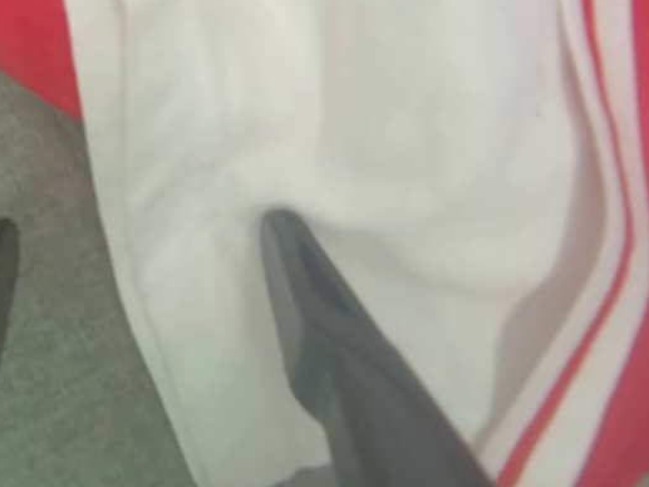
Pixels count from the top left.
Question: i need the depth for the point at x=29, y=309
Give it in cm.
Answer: about 10.3 centimeters

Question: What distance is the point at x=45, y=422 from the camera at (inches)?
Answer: about 4.1 inches

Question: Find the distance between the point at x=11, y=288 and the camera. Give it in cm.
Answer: about 8.5 centimeters

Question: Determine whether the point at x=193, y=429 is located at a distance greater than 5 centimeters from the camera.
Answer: yep

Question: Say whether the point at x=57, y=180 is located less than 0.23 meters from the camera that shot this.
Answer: yep

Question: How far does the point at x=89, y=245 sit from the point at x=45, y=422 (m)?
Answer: about 0.033 meters

